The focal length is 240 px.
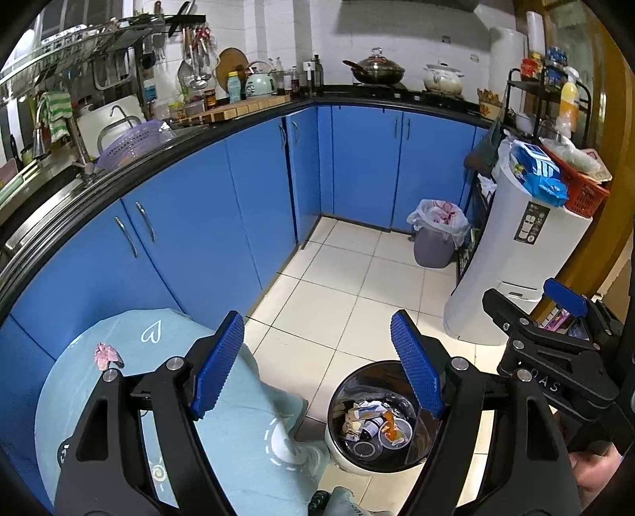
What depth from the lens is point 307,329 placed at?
1011 millimetres

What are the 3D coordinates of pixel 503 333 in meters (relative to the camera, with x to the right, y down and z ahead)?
(0.802, 0.335, 0.789)

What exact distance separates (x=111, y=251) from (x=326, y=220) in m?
1.339

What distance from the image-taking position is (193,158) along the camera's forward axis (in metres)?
0.567

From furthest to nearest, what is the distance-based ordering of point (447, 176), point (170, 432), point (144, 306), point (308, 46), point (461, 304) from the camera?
point (308, 46)
point (447, 176)
point (461, 304)
point (144, 306)
point (170, 432)

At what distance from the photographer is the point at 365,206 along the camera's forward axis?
1448mm

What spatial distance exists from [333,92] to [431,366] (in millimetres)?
1802

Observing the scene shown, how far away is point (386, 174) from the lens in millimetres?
1252

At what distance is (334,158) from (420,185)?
0.503 m

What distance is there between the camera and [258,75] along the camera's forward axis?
3.590 feet

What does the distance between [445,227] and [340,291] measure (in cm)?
59.3

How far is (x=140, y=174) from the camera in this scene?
0.430m

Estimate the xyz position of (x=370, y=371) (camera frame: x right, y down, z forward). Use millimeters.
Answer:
(106, 226, 435)

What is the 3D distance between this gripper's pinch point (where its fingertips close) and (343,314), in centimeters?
96.5

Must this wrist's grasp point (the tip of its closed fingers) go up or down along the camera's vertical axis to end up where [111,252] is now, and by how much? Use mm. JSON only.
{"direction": "up", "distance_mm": 42}

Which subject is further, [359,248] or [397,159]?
[359,248]

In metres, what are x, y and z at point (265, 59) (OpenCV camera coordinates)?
(-0.338, -1.309, 1.223)

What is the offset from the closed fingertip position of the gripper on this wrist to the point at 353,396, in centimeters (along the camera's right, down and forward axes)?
(9.0, 30.3, 38.5)

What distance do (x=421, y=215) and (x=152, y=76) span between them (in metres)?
1.452

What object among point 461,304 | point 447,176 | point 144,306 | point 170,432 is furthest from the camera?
point 447,176

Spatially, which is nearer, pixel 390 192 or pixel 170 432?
pixel 170 432

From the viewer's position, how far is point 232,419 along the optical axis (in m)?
0.233

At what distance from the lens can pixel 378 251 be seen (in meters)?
1.366

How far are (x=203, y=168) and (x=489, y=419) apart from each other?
1.322 metres

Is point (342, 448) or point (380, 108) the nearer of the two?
point (342, 448)

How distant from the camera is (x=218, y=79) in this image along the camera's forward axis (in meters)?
1.049

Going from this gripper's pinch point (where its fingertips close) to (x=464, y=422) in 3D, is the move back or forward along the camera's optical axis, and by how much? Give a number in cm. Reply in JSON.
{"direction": "back", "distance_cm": 8.2}
